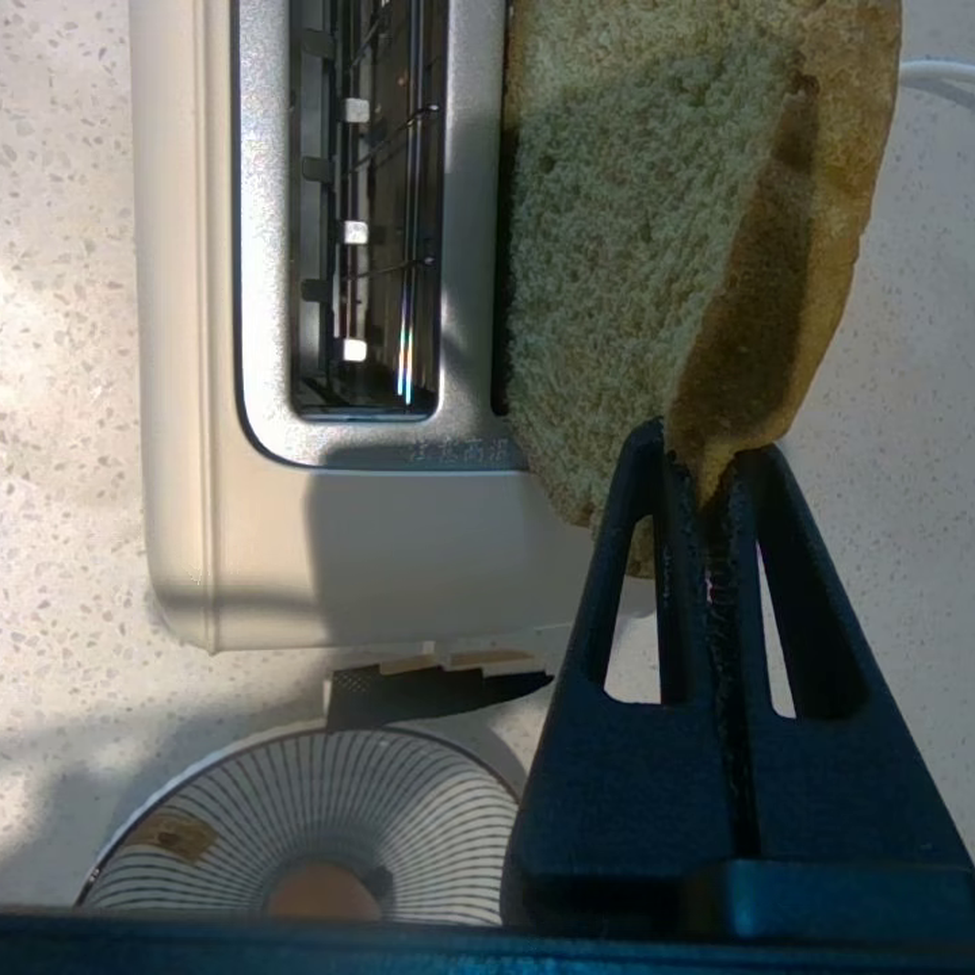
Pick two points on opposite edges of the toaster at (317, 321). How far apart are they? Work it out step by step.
True size ≈ 6.7 cm
Endpoints: (140, 327), (494, 316)
Size in pixels = sqrt((494 - 140)^2 + (327 - 316)^2) = 354 px
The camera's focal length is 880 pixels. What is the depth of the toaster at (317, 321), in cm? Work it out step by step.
Depth = focal length * true size / size in pixels = 880 * 6.7 / 354 = 16.7 cm
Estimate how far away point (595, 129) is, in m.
0.14
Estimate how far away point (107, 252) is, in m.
0.29
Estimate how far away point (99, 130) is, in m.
0.28
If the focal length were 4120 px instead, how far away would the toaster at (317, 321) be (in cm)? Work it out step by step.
Depth = focal length * true size / size in pixels = 4120 * 6.7 / 354 = 78.0 cm
